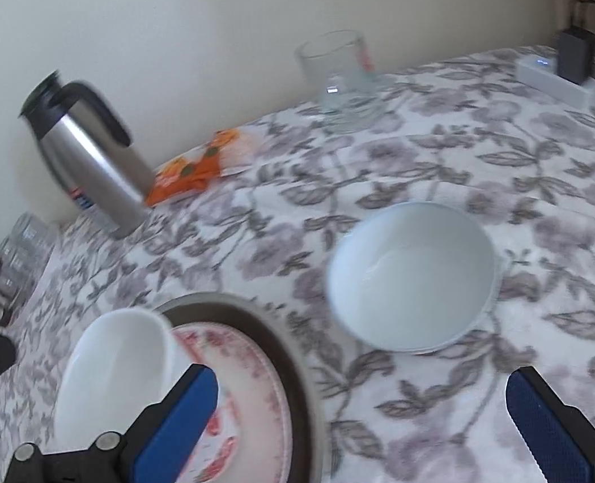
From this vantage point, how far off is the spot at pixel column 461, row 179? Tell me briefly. I'd estimate 30.3 centimeters.
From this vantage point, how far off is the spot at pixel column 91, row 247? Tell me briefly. I'd estimate 54.8 centimeters.
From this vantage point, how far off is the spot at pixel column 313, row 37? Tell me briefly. I'd estimate 47.4 centimeters.
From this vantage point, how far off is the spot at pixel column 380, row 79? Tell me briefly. I'd estimate 47.8 centimeters.
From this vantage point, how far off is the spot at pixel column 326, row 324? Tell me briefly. I'd estimate 27.5 centimeters.
